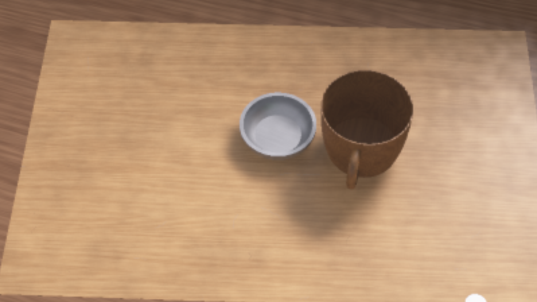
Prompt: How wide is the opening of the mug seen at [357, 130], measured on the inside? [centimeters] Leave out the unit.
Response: 9.6

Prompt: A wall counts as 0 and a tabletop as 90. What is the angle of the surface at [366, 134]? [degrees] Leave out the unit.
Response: 90

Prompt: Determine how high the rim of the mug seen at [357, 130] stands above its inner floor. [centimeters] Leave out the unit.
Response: 7.6

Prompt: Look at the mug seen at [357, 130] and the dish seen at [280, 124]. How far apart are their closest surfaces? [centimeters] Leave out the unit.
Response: 0.8

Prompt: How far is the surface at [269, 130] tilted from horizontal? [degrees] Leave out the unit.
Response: 0

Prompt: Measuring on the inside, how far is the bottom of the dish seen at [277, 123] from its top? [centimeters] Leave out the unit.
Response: 2.1

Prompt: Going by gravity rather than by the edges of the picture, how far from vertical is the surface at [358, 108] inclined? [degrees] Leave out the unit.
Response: 12

